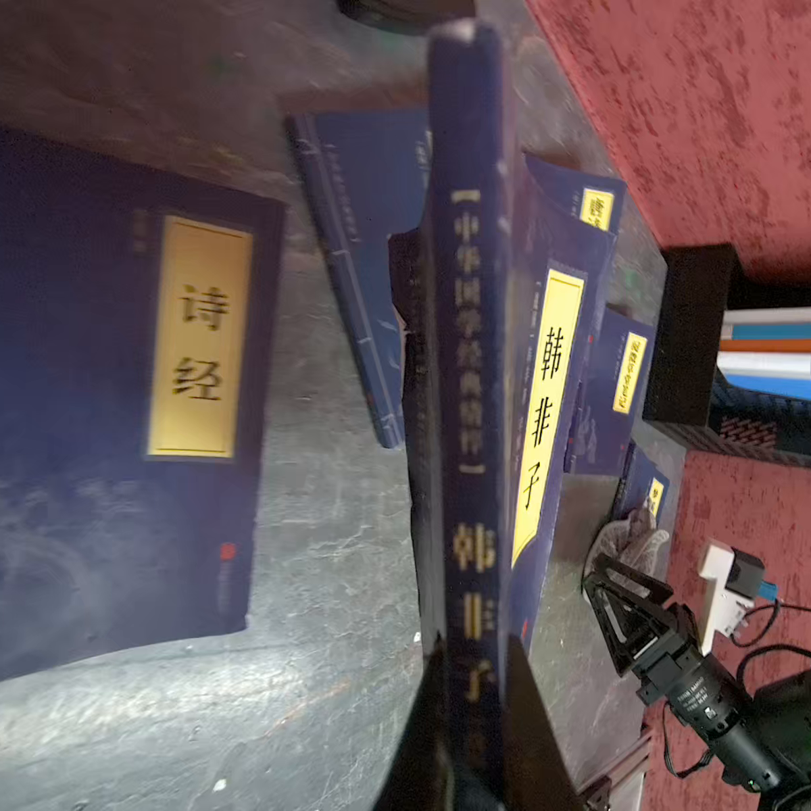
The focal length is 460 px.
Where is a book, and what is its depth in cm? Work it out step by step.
Pixel: (54, 297)
Edges: (57, 143), (57, 664)
Size in the image = 664 − 143 = 521 px
Real size ≈ 18.4 cm
Distance = focal length × real size ÷ size in the image = 460 × 18.4 ÷ 521 = 16.2 cm
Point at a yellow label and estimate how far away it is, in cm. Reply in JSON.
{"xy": [207, 251], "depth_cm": 18.7}
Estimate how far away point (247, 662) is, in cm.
25.1
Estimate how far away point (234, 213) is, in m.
0.190
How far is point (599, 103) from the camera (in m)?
0.501
